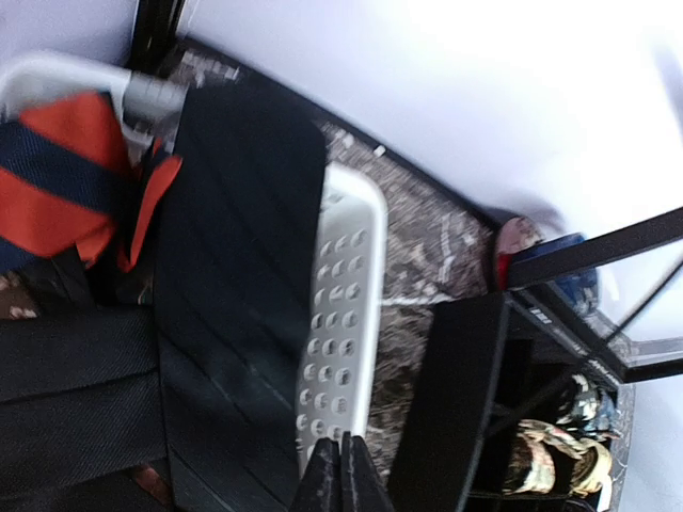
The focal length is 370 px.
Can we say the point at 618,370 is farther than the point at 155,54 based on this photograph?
Yes

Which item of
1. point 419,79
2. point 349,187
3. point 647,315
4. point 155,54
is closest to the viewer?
point 349,187

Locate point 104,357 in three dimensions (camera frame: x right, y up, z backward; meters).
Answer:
(-0.088, -0.039, -0.119)

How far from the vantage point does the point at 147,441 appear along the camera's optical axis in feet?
0.383

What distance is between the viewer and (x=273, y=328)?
147 mm

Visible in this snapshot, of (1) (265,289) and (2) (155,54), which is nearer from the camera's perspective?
(1) (265,289)

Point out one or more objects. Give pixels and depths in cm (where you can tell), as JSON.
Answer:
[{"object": "white perforated basket", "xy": [347, 289], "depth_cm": 18.7}, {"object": "wide black tie", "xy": [235, 266]}]

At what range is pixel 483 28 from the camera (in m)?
0.206

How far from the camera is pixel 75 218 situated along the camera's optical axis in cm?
11.3

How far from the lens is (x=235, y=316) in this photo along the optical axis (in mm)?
140

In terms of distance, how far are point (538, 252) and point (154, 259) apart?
1.179 feet

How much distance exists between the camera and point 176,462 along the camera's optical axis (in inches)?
4.70

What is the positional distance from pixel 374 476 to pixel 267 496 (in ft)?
0.318

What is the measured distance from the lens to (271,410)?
0.146 meters

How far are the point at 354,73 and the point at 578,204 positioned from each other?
11.38 inches

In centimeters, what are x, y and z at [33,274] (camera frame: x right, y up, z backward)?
(-11.9, -0.7, -11.2)

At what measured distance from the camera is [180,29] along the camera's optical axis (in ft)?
0.782

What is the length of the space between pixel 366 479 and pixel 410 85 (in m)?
0.289
